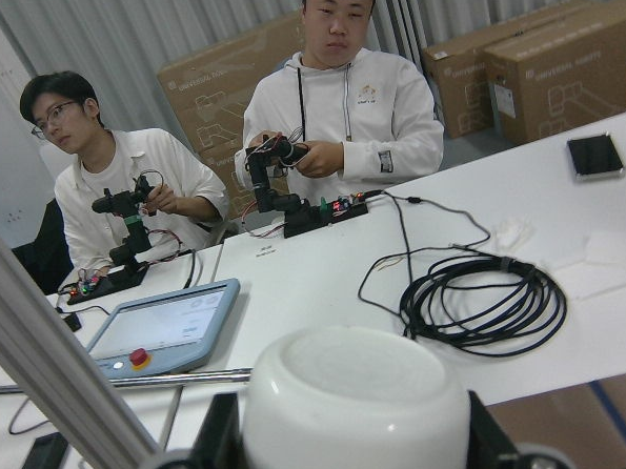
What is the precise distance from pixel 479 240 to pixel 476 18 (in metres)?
2.605

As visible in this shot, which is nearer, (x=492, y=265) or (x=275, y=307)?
(x=492, y=265)

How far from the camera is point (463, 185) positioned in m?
1.038

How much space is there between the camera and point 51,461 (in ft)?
2.359

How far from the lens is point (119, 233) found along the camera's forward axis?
143.9cm

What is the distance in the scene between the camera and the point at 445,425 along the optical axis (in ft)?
0.365

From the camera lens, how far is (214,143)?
285.0 cm

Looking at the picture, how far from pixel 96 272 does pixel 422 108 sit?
3.119 ft

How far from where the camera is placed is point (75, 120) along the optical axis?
1314 mm

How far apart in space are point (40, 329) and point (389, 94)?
111.2 centimetres

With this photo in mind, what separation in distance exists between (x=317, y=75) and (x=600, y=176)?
2.493ft

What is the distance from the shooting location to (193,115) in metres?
2.768

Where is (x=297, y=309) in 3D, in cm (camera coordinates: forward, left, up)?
(87.2, 2.8, -13.4)

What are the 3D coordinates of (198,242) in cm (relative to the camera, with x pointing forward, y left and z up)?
(143.7, 33.8, -2.3)

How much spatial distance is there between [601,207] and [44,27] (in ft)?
10.566

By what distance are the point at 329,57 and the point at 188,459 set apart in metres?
1.309

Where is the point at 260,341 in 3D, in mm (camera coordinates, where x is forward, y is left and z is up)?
(832, 90, -182)

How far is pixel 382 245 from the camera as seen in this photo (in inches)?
37.57

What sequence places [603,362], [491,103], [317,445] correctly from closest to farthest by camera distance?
[317,445], [603,362], [491,103]

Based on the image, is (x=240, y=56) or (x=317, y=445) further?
(x=240, y=56)

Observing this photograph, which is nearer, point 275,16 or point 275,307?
point 275,307

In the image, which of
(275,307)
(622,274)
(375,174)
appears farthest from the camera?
(375,174)

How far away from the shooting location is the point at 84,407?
459 mm
